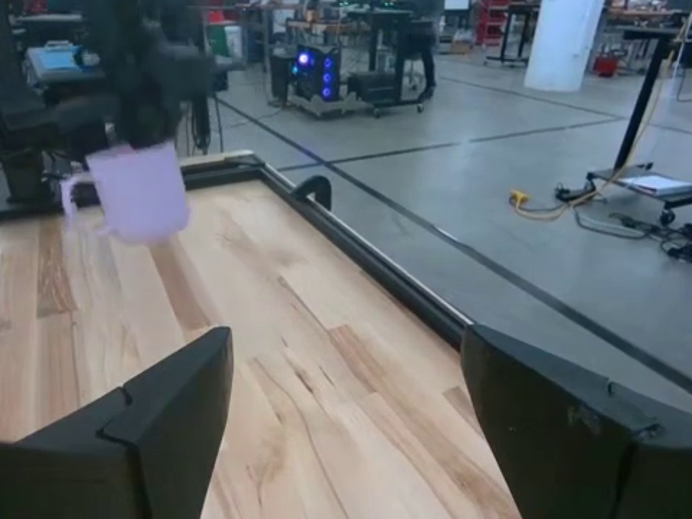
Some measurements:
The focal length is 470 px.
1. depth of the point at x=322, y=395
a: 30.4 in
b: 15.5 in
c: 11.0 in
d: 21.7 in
b
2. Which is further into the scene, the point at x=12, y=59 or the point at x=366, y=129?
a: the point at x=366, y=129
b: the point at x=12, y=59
a
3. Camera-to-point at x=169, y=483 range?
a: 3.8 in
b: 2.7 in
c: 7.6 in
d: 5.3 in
b
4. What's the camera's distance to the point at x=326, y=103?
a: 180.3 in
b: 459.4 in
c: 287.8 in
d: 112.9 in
a
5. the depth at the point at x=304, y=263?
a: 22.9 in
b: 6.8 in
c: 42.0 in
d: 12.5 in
a
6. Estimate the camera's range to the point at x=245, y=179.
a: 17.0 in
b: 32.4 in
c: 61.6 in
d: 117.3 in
b
